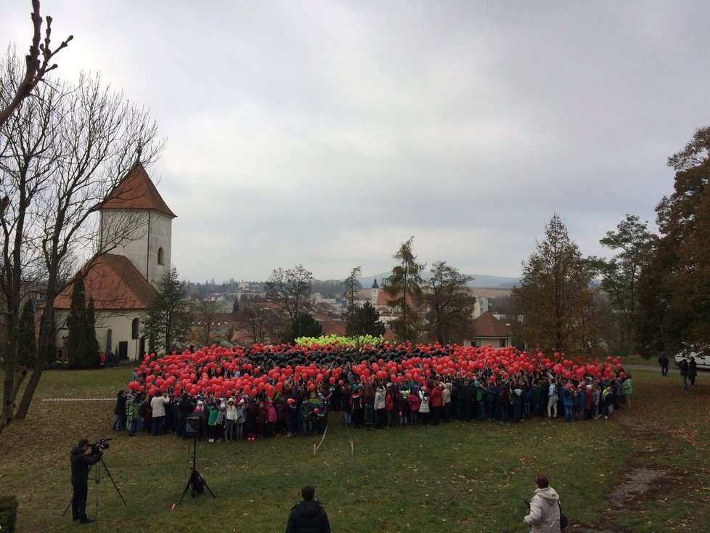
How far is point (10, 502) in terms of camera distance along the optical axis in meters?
8.23

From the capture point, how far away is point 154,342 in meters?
38.5

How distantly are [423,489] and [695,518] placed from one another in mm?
4922

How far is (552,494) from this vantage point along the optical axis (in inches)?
260

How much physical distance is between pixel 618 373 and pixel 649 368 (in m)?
17.9

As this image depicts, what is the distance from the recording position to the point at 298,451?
1398cm

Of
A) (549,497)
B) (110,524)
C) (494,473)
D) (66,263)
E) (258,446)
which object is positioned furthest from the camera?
(66,263)

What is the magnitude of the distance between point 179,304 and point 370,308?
15.1 m

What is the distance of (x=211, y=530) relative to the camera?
8742 millimetres

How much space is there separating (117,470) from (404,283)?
85.2ft

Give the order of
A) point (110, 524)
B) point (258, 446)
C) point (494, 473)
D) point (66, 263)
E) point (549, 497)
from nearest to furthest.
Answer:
point (549, 497) → point (110, 524) → point (494, 473) → point (258, 446) → point (66, 263)

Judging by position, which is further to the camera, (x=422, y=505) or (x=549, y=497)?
(x=422, y=505)

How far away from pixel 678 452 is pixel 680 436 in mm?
1911

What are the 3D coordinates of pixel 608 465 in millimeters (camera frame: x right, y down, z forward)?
(6087, 4781, 11961)

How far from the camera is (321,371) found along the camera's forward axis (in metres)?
18.3

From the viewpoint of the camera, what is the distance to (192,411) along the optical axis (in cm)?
1551

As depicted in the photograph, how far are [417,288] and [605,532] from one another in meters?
27.4

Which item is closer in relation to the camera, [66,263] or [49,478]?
[49,478]

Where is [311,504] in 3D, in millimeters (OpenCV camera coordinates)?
(-540, 2973, 6234)

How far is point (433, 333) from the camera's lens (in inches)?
1946

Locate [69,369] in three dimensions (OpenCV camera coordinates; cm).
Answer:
(-2079, 748, 3628)

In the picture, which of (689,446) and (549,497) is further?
(689,446)

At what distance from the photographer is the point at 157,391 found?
16281 millimetres
